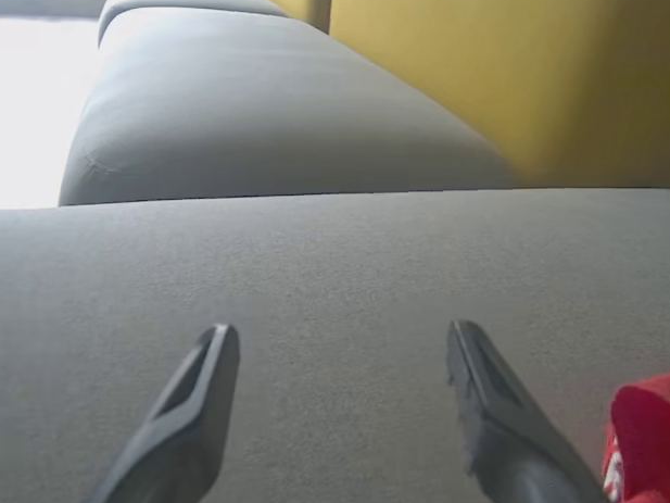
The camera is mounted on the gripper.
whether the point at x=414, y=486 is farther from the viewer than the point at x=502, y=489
Yes

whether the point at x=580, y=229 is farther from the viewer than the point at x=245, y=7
No

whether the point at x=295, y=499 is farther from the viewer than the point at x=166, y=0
No

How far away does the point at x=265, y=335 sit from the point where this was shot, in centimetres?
26.7 cm

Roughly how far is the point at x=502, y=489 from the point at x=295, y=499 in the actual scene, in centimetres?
13.3 cm

